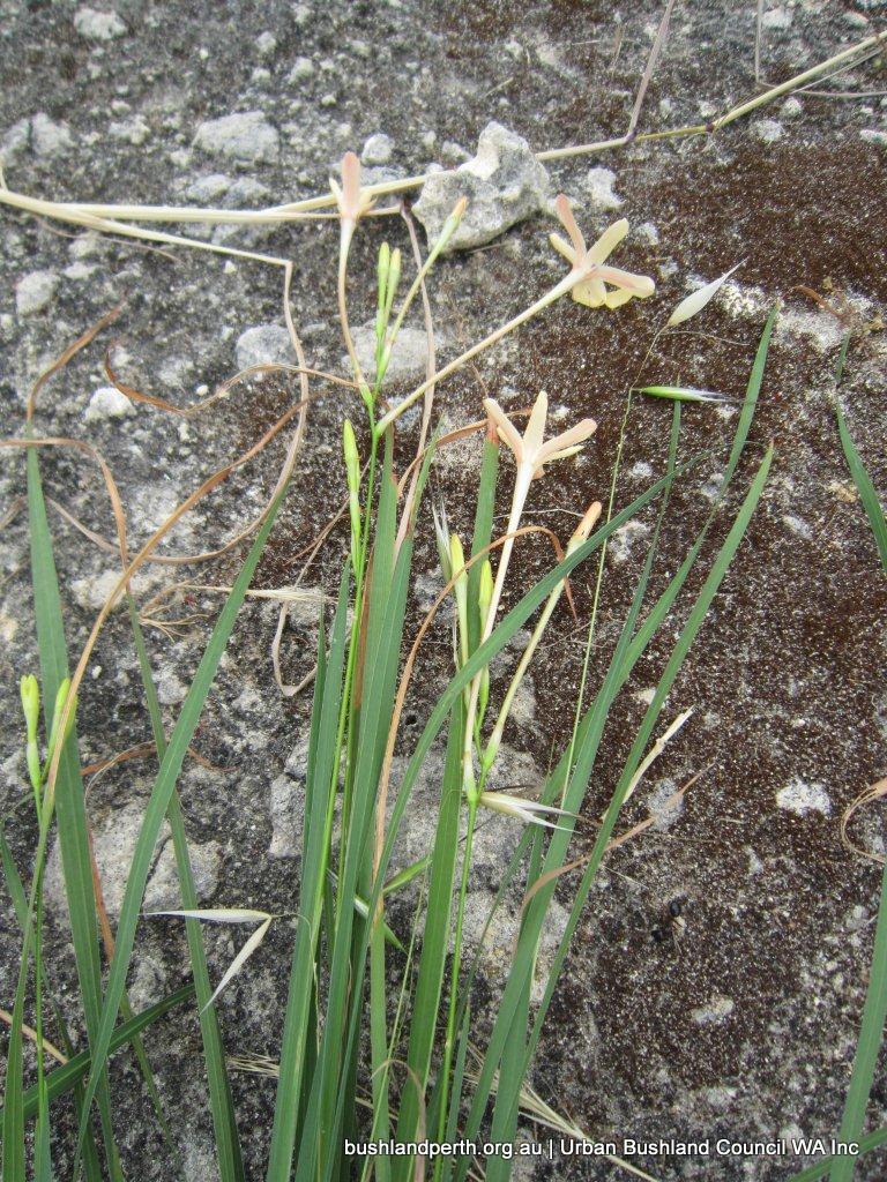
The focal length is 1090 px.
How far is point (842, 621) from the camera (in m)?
0.235
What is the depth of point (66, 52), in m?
0.284
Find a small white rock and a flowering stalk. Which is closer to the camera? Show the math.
Small white rock: pixel (400, 354), depth ≈ 25.8 cm
Flowering stalk: pixel (523, 480), depth ≈ 21.3 cm
Compare the depths: 21.3 < 25.8
Answer: flowering stalk
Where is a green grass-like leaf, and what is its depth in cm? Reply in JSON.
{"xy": [162, 806], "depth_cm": 19.1}
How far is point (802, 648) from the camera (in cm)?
23.4
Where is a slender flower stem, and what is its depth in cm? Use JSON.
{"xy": [604, 555], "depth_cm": 23.4}
